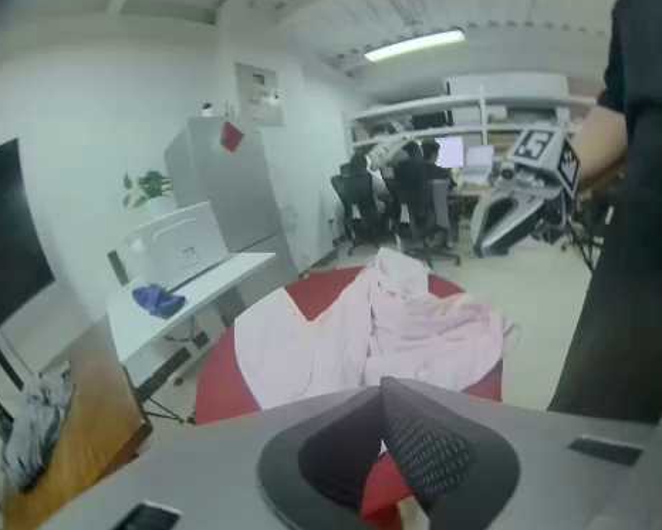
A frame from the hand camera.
Q1. How far from the camera would you say the spot at x=478, y=139 is? Roughly is fine.
A1. roughly 2.1 metres

Q2. Where along the depth axis is the spot at x=267, y=124, counting from the camera? Roughly is fine.
A2. roughly 1.9 metres

Q3. Of the spot at x=438, y=103 and the spot at x=274, y=274, which is a longer way from the camera?
A3. the spot at x=438, y=103

Q4. How far into the scene is the spot at x=308, y=230, counting from the camera? Roughly is fine.
A4. roughly 2.6 metres

Q5. Please estimate how far the spot at x=308, y=230 lies from the spot at x=274, y=274. Roughly is fine.
A5. roughly 1.0 metres

Q6. Give me the range from the camera to the spot at x=290, y=159. Roughly is fine.
A6. roughly 2.2 metres

Q7. Say the depth of the spot at x=375, y=178. Roughly is fine.
A7. roughly 2.2 metres

Q8. If I drew a straight line from the spot at x=478, y=139 to the spot at x=267, y=124, how long would it be? Roughly is fine.
A8. roughly 2.4 metres

